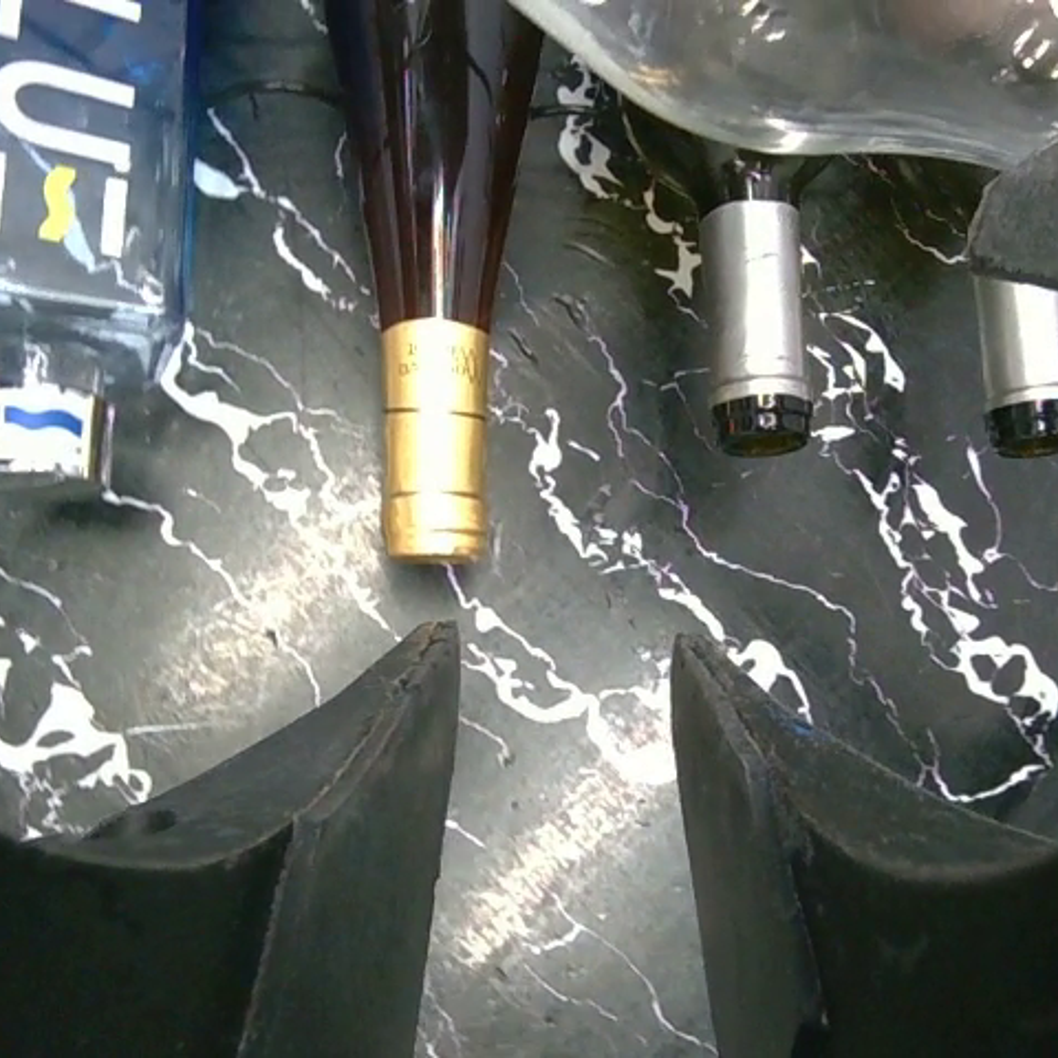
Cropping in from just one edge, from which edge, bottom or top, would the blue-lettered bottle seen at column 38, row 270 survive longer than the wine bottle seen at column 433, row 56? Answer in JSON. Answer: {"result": "top"}
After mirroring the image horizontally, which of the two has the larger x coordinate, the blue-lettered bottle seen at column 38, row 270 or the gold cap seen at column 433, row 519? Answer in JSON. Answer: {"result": "the blue-lettered bottle"}
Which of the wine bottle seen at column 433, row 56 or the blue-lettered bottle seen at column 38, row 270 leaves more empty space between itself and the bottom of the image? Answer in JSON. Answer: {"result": "the wine bottle"}
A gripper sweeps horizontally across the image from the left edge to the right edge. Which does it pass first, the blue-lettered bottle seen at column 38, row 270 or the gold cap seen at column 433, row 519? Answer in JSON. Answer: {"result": "the blue-lettered bottle"}
